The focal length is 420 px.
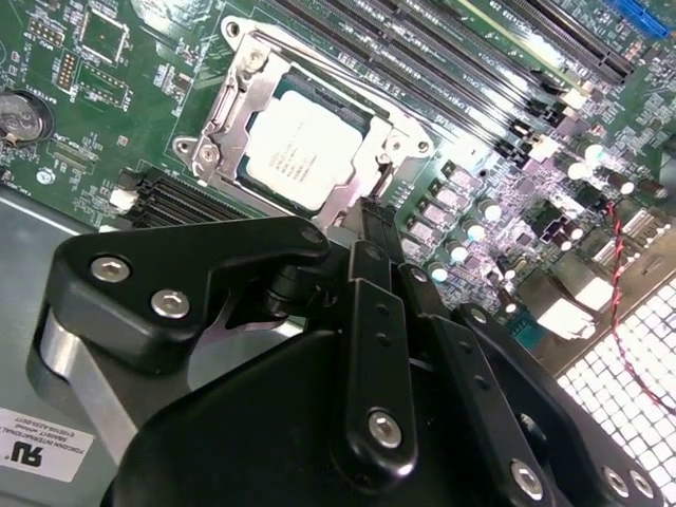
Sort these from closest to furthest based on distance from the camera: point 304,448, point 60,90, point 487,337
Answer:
point 304,448, point 487,337, point 60,90

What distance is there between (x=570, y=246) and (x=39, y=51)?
261mm

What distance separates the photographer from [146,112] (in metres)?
0.184

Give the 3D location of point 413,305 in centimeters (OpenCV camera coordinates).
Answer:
(2.0, 1.4, 10.9)

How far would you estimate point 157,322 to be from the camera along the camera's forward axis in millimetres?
67

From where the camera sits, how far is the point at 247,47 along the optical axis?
167 mm

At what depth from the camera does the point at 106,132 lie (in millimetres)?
188

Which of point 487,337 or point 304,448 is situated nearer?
point 304,448

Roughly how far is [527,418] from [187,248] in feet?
0.276

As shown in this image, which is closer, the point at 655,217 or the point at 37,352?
the point at 37,352

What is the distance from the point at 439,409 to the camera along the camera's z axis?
82 mm

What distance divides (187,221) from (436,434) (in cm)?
16.6

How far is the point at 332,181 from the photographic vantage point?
18.9 centimetres

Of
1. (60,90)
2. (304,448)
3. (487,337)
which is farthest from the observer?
(60,90)

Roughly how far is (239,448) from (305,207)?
5.74 inches

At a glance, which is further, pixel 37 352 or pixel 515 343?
pixel 515 343

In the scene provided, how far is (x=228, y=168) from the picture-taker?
188 millimetres

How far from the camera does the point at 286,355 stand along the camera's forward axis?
7.8 cm

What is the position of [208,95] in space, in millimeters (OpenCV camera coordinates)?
(-56, -67, 180)

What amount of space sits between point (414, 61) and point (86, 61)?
0.452 ft

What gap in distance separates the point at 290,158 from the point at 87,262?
12.4cm

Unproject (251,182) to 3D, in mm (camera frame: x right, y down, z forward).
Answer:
(-40, -32, 194)

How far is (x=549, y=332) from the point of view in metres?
0.224
